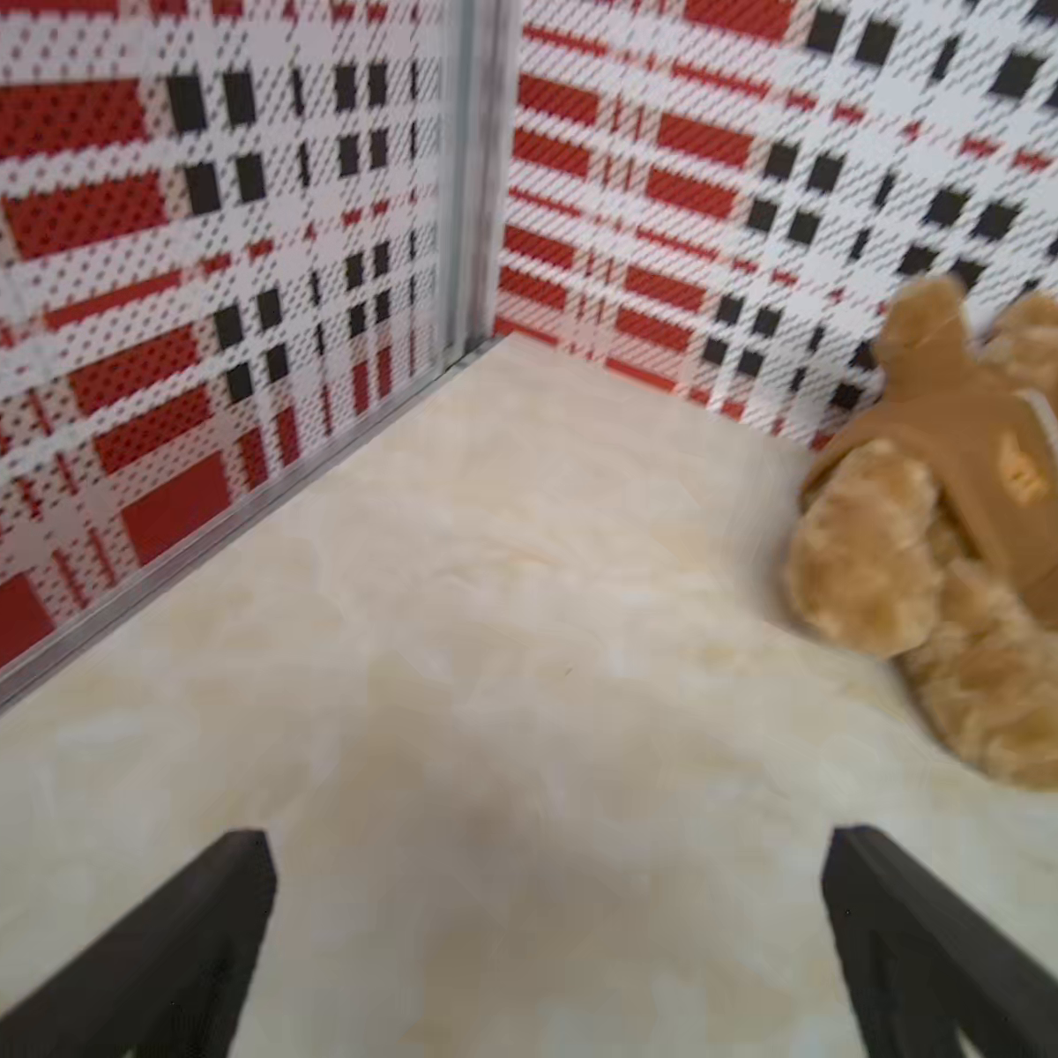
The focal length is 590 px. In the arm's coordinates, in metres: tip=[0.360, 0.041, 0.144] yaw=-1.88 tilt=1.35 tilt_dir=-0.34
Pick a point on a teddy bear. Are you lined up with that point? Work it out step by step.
Teddy bear: pixel (972, 568)
Going straight down, the gripper lands: below the picture
Error right in the picture ≈ 0.231 m
Error up in the picture ≈ 0.174 m
Picture right, in the arm's axes = (cos(yaw), sin(yaw)) = (cos(-1.88), sin(-1.88)) = (-0.304, -0.953)
Picture up, in the arm's axes = (-sin(yaw), cos(yaw)) = (0.953, -0.304)
Move = error right · picture right + error up · picture up = 0.231 · (-0.304, -0.953) + 0.174 · (0.953, -0.304) = (0.096, -0.273) m
Goal = tip + move = (0.360, 0.041) + (0.096, -0.273) = (0.456, -0.232) m
Distance to move = √(0.096² + (-0.273)²) = 0.289 m
Lined up (within 0.02 m)? 0.289 ≥ 0.02, so no
